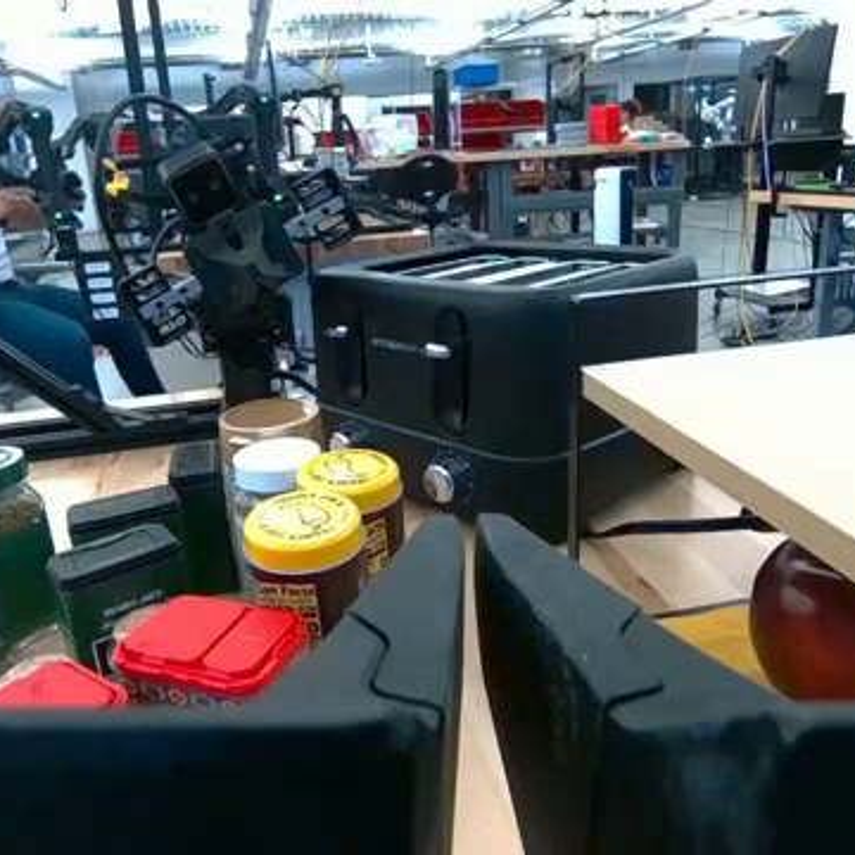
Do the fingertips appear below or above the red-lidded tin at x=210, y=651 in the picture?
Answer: above
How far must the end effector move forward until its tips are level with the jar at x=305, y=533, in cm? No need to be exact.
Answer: around 18 centimeters
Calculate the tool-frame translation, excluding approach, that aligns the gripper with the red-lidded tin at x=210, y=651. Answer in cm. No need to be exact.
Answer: left by 8 centimeters and down by 12 centimeters
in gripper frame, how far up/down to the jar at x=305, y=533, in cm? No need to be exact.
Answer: down by 9 centimeters
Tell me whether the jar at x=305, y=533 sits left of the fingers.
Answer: yes
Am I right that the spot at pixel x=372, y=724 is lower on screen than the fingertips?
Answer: yes
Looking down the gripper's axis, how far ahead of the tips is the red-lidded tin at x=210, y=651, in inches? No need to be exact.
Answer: around 5 inches
